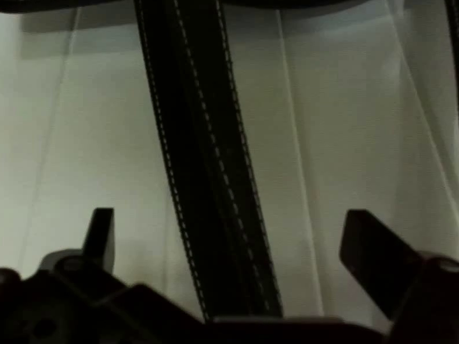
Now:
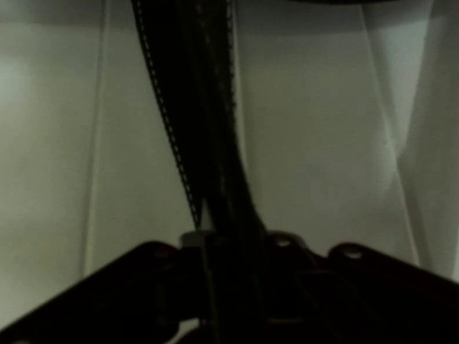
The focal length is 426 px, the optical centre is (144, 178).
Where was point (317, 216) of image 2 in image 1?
[363, 171]
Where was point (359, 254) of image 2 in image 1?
on the gripper
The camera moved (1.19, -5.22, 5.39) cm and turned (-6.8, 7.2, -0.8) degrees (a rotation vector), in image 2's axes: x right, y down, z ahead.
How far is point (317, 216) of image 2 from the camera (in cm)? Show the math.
In image 1: (363, 171)
Lens distortion: small
Without the rotation = (363, 171) rotated by (6.8, -7.2, 0.8) degrees = (301, 124)
Disparity in y = 124 - 216 = -92 px
Pixels from centre = 124 - 178 = -54 px
Depth = (focal length * move down - pixels from centre * move ahead) / disparity = (426 * (-5.22) - (-54) * 5.39) / (-92) = (-2223.72 - (-291.06)) / (-92) = -1932.66 / (-92) = 21.0 cm
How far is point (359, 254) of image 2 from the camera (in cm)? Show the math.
In image 1: it moves with the camera, so can't triangulate
Depth by eye ≈ 11.8 cm
